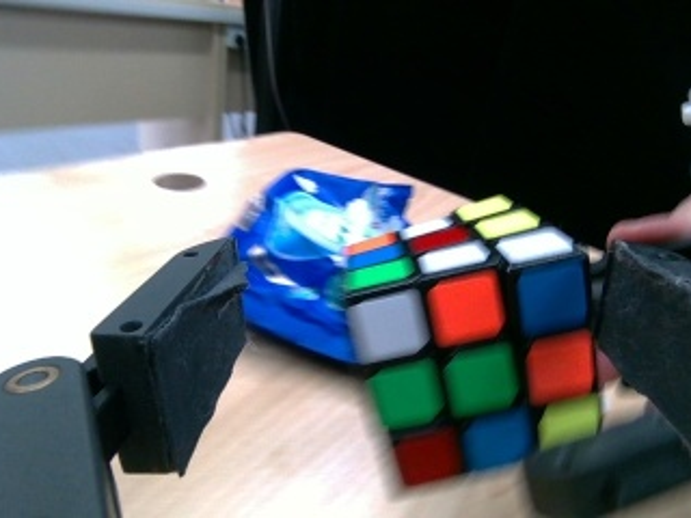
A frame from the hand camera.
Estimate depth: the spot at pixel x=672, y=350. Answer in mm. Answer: Maybe 74 mm.
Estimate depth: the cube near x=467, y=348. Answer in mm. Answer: Maybe 122 mm.
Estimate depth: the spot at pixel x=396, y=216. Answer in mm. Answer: Maybe 375 mm.
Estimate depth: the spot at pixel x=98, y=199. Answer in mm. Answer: Maybe 417 mm.
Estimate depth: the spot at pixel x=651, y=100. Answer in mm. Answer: Maybe 862 mm.
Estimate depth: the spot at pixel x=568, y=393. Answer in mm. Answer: Maybe 123 mm.
